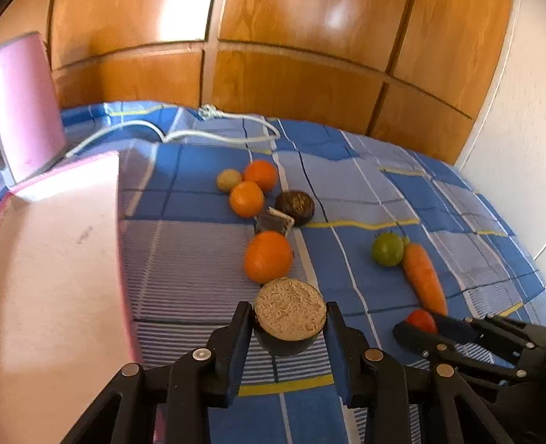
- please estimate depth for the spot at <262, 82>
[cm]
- ~42.4cm.
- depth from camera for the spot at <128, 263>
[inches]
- ~6.7in.
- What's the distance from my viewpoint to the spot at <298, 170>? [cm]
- ~32.2cm.
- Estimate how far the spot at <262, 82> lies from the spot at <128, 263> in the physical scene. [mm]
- ~412mm.
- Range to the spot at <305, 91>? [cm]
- ~44.9cm.
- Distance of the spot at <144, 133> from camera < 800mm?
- Yes.
